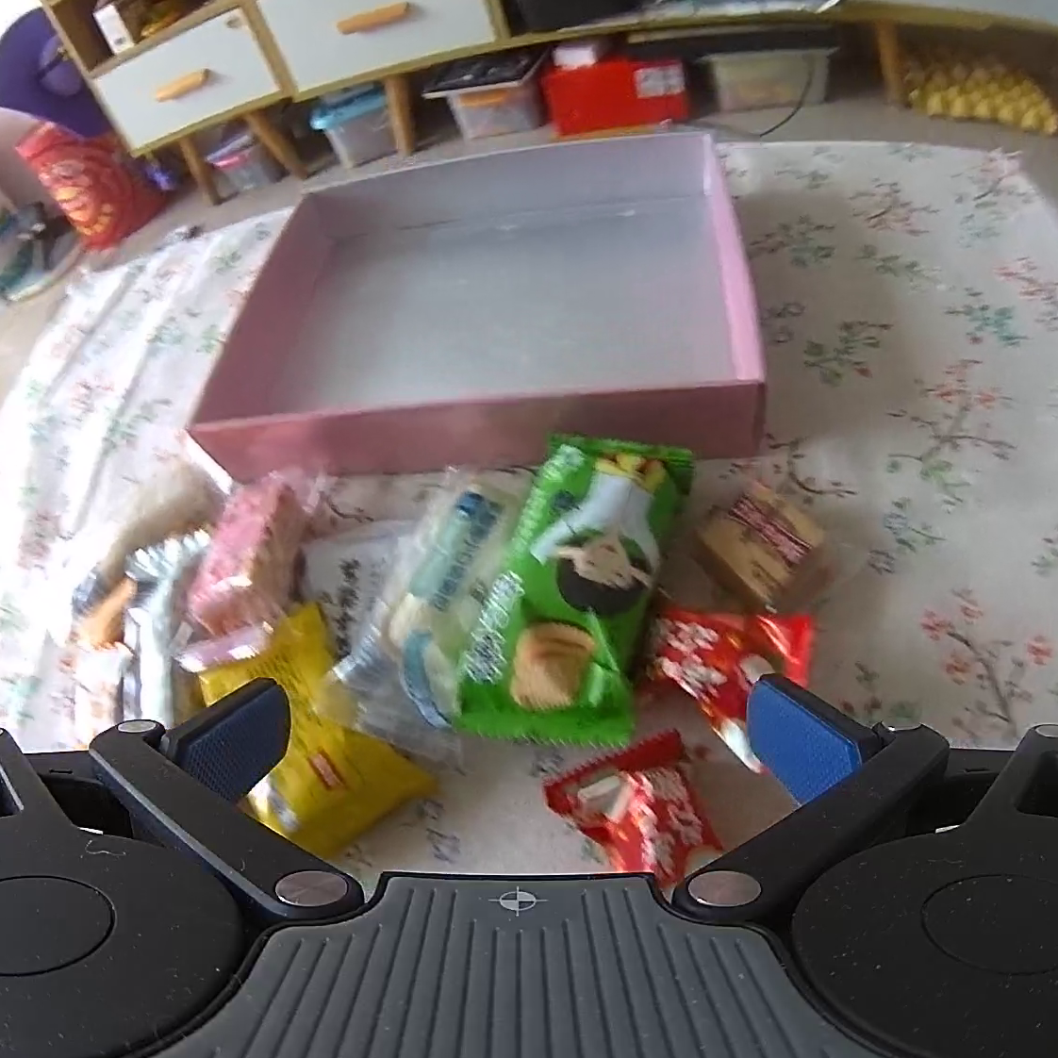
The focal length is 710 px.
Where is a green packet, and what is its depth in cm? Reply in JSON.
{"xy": [553, 643], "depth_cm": 21.2}
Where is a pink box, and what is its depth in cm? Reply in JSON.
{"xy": [463, 311], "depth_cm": 36.4}
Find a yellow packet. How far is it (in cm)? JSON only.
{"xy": [338, 779], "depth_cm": 21.8}
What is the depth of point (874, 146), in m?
0.375
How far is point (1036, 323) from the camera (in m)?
0.274
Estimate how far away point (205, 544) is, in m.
0.275
